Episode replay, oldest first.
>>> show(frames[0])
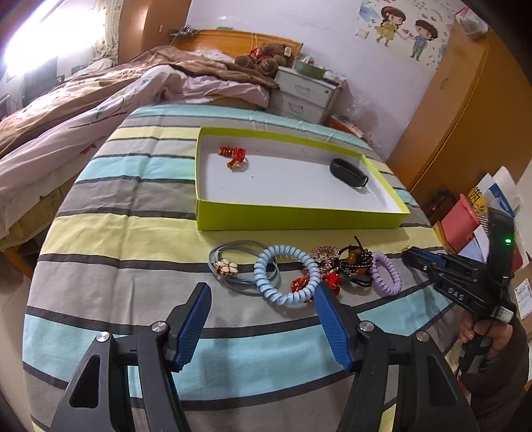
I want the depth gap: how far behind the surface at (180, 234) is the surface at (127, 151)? 4.9 cm farther.
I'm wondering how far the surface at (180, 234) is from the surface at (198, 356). It comes to 10.0 cm.
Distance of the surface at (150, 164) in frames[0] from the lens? Approximately 20.9 cm.
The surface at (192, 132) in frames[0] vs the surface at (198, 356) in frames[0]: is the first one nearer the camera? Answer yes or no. no
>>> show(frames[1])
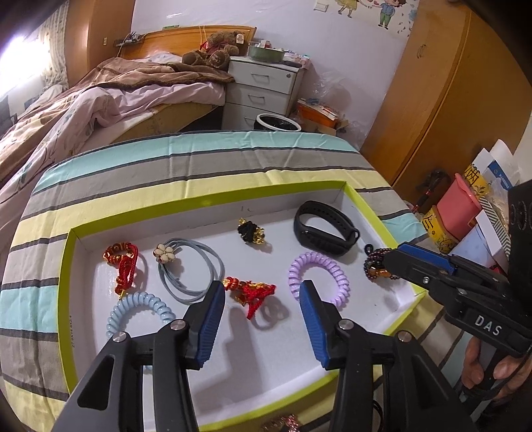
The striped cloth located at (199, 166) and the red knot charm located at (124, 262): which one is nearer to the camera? The red knot charm, by the look of it.
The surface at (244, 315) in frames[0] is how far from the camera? Looks like 13.9 cm.
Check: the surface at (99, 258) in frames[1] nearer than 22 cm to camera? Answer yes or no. yes
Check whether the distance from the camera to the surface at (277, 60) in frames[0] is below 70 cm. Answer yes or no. no
